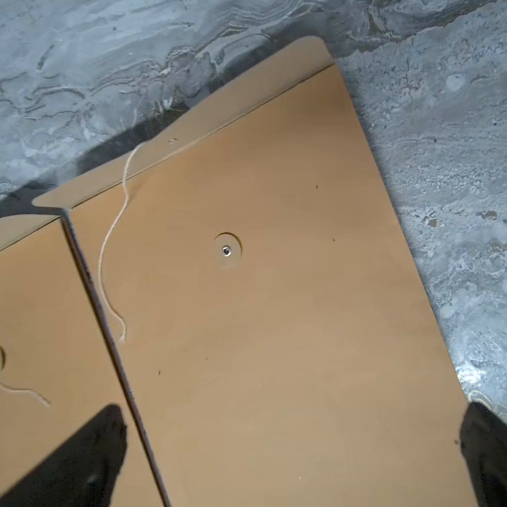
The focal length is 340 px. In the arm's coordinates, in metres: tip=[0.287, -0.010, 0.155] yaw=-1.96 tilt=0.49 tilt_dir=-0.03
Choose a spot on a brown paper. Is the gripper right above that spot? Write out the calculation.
Brown paper: at (299, 395)
Going straight down, the gripper lands at: (336, 307)
Offset right in the picture ~ -0.027 m
Offset up in the picture ~ -0.062 m
Picture right, in the arm's axes = (cos(yaw), sin(yaw)) = (cos(-1.96), sin(-1.96)) = (-0.379, -0.925)
Picture up, in the arm's axes = (-sin(yaw), cos(yaw)) = (0.925, -0.379)
Move = offset right * picture right + offset up * picture up = -0.027 * (-0.379, -0.925) + (-0.062) * (0.925, -0.379) = (-0.047, 0.048) m
Target = tip + move = (0.287, -0.010) + (-0.047, 0.048) = (0.240, 0.038) m
Length of the move = sqrt((-0.047)**2 + 0.048**2) = 0.067 m
Lined up (within 0.02 m)? 0.067 >= 0.02, so no
